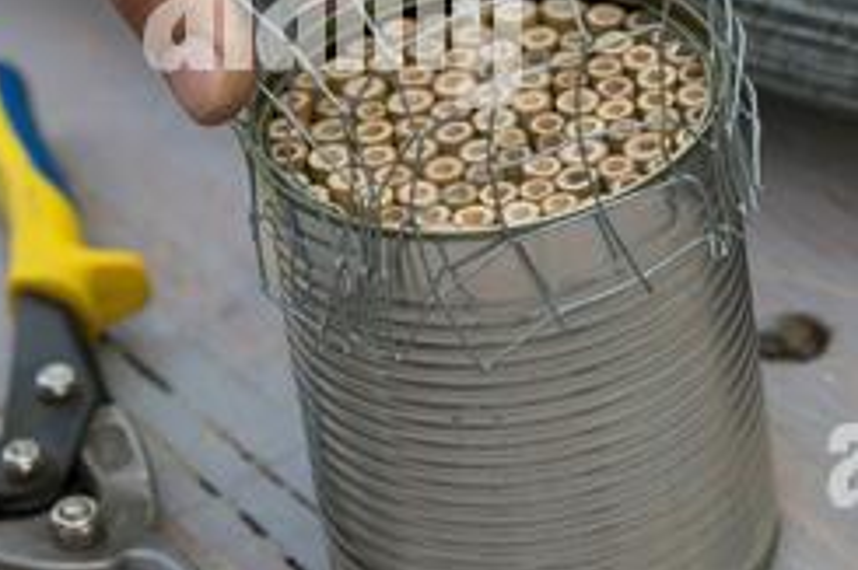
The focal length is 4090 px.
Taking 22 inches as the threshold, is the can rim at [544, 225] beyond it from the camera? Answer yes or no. yes
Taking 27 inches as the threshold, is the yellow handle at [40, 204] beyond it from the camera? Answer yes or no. yes
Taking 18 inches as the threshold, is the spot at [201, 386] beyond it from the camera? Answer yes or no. yes
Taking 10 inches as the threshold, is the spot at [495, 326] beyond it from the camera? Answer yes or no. yes
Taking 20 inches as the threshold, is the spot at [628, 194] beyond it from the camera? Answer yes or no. yes
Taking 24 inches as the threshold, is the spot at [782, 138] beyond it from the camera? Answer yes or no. yes
